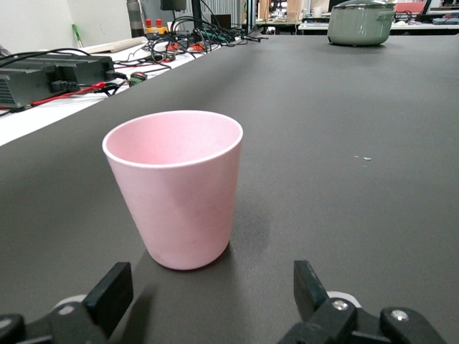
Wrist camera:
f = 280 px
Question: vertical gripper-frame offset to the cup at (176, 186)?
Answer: up: 59 mm

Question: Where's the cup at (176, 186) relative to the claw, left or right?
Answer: left

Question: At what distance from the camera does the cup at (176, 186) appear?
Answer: 131 mm

